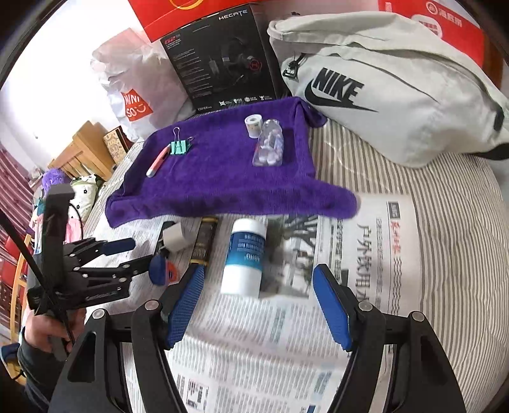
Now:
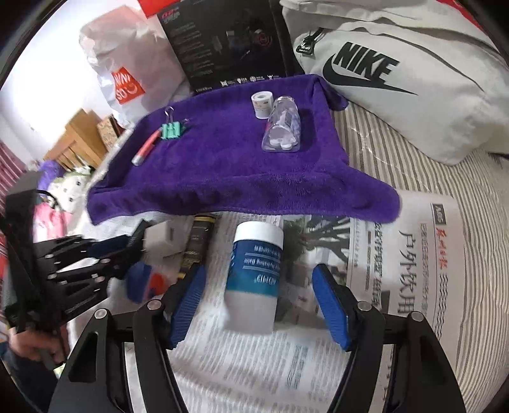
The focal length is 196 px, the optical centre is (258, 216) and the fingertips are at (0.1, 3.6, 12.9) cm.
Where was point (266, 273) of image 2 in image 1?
[253, 253]
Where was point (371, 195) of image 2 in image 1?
[332, 199]
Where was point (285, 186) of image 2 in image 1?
[269, 195]
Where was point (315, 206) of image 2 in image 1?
[291, 208]
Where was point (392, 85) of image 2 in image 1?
[358, 105]
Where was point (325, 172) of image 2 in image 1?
[296, 183]
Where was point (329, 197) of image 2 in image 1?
[301, 201]
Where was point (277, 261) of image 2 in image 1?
[261, 246]
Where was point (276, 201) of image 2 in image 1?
[263, 205]
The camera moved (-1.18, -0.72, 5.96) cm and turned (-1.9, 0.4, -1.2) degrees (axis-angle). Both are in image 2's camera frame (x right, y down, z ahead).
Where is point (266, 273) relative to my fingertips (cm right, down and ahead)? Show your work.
In image 1: (253, 253)
Lens distortion: small
Corrected for the turn = (253, 253) rotated by (1.9, -0.4, 1.2) degrees = (251, 246)
Parallax in y = 246 − 273 = -27 px
Pixels from centre = 246 − 216 = 30 px
Depth = (focal length × move down − pixels from centre × move ahead) / parallax = (196 × (-0.72) − 30 × 5.96) / (-27) = (-141.12 − 178.8) / (-27) = -319.92 / (-27) = 11.8 cm
Right of the camera = (x − centre x) × depth / focal length = (266 − 258) × 11.8 / 196 = 0.5 cm
Down from the camera = (y − centre y) × depth / focal length = (273 − 216) × 11.8 / 196 = 3.4 cm
Offset = (right, down, depth) − fingertips = (0.5, 3.4, 11.8) − (0.1, 3.6, 12.9) = (0.4, -0.2, -1.1) cm
Is that point where the fingertips would close? yes
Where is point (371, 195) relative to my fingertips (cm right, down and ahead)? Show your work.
In image 1: (332, 199)
Lens distortion: too large to triangulate
Depth ≈ 12.8 cm
Right of the camera ≈ 8.3 cm
Down from the camera ≈ -1.5 cm
Offset = (right, down, depth) − fingertips = (8.3, -1.5, 12.8) − (0.1, 3.6, 12.9) = (8.2, -5.1, -0.1) cm
Is that point where the fingertips would close? no
